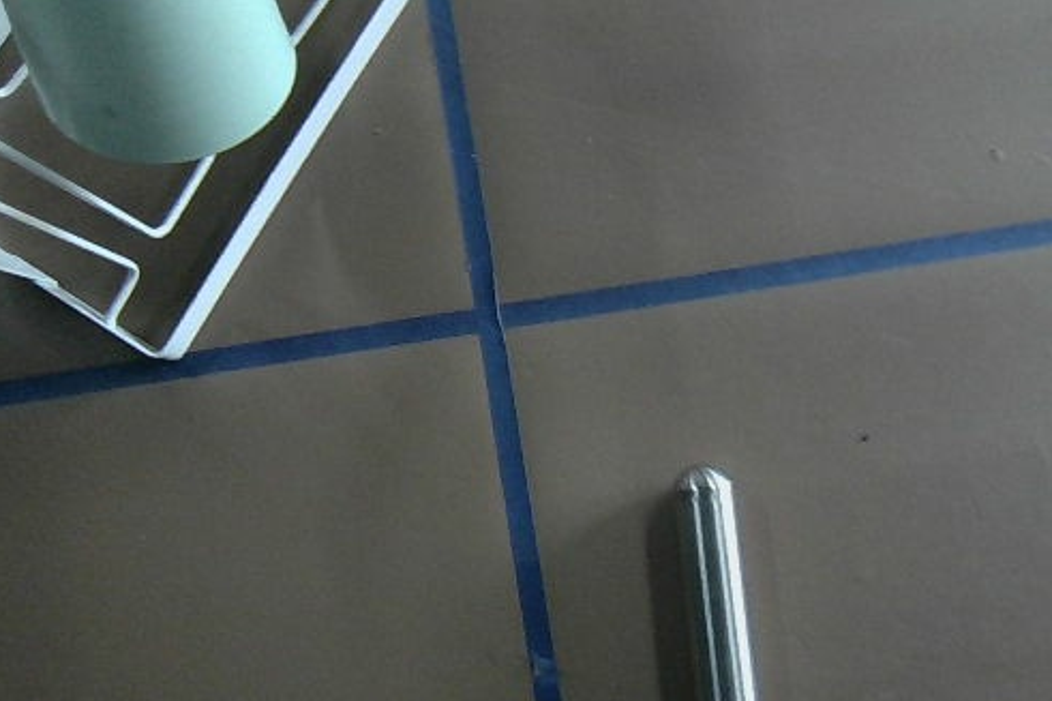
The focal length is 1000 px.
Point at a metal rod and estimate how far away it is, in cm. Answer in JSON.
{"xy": [712, 558], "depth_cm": 36.8}
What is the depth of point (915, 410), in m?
0.386
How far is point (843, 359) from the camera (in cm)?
38.7
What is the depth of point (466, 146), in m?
0.391
